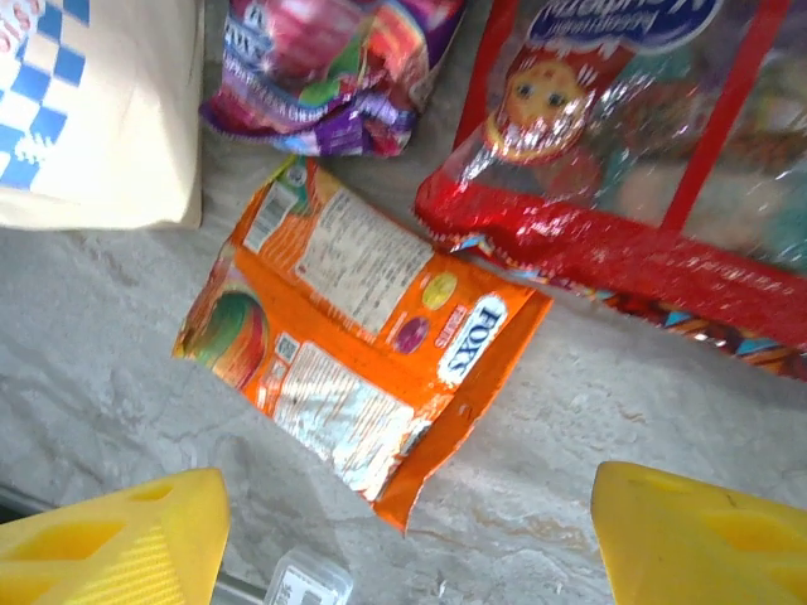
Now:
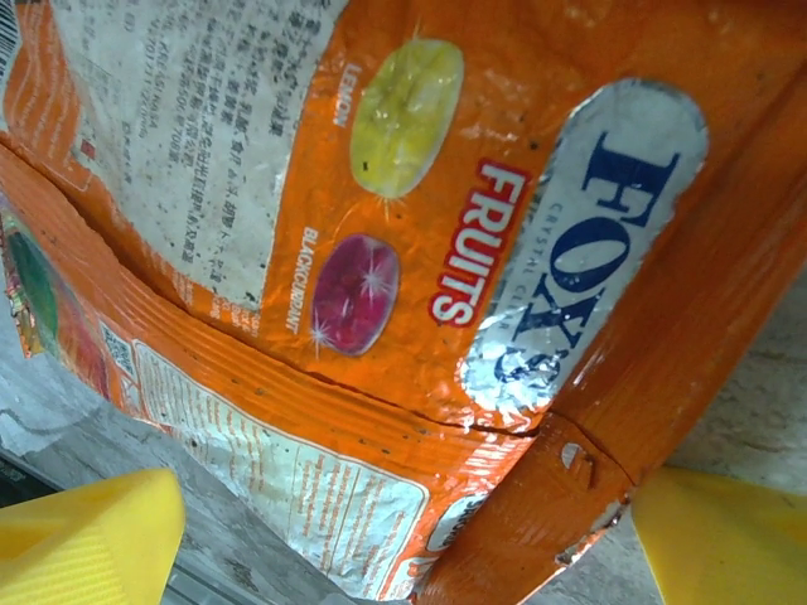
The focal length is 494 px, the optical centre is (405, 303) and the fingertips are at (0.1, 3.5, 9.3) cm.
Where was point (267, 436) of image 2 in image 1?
[359, 384]
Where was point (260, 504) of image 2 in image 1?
[330, 427]
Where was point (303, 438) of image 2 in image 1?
[374, 385]
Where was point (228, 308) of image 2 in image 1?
[365, 333]
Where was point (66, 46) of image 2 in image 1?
[316, 236]
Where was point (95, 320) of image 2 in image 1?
[277, 334]
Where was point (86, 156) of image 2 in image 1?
[299, 272]
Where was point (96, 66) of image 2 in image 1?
[336, 248]
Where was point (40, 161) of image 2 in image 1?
[273, 268]
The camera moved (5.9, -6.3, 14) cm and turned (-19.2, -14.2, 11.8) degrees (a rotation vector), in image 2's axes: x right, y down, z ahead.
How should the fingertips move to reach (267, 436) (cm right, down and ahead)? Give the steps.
Match in image 1: (359, 384)
Lens distortion: small
Without the rotation = (359, 384) rotated by (19.2, 14.2, -11.8) degrees = (483, 212)
Parallax in y = 212 − 436 = -224 px
Pixels from centre = 212 − 303 = -91 px
Depth = (focal length × move down − pixels from centre × move ahead) ÷ parallax = (494 × (-6.3) − (-91) × 14) ÷ (-224) = (-3112.2 − (-1274)) ÷ (-224) = -1838.2 ÷ (-224) = 8.2 cm
Right of the camera = (x − centre x) × depth ÷ focal length = (267 − 405) × 8.2 ÷ 494 = -2.3 cm
Down from the camera = (y − centre y) × depth ÷ focal length = (436 − 303) × 8.2 ÷ 494 = 2.2 cm
Offset = (right, down, depth) − fingertips = (-2.3, 2.2, 8.2) − (0.1, 3.5, 9.3) = (-2.4, -1.3, -1.1) cm
Between the fingers? maybe
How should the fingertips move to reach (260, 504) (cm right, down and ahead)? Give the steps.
Match in image 1: (330, 427)
Lens distortion: small
Without the rotation = (330, 427) rotated by (19.2, 14.2, -11.8) degrees = (463, 259)
Parallax in y = 259 − 504 = -245 px
Pixels from centre = 259 − 303 = -44 px
Depth = (focal length × move down − pixels from centre × move ahead) ÷ parallax = (494 × (-6.3) − (-44) × 14) ÷ (-245) = (-3112.2 − (-616)) ÷ (-245) = -2496.2 ÷ (-245) = 10.2 cm
Right of the camera = (x − centre x) × depth ÷ focal length = (260 − 405) × 10.2 ÷ 494 = -3.0 cm
Down from the camera = (y − centre y) × depth ÷ focal length = (504 − 303) × 10.2 ÷ 494 = 4.2 cm
Offset = (right, down, depth) − fingertips = (-3.0, 4.2, 10.2) − (0.1, 3.5, 9.3) = (-3.1, 0.7, 0.9) cm
Between the fingers? maybe
